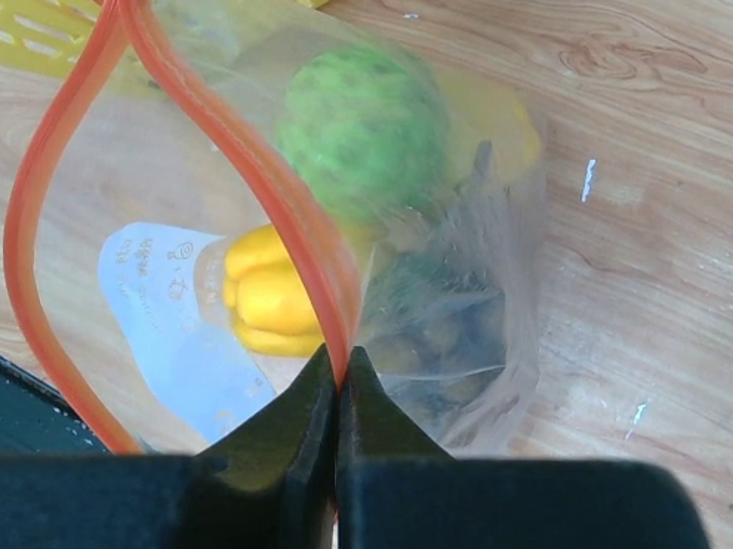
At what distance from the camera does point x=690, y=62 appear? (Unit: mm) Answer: 335 mm
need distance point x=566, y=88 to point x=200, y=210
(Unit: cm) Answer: 25.9 cm
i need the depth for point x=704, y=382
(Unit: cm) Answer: 33.1 cm
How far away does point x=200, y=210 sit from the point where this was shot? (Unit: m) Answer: 0.415 m
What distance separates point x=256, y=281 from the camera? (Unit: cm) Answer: 25.5 cm
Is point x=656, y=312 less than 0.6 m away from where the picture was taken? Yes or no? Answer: Yes
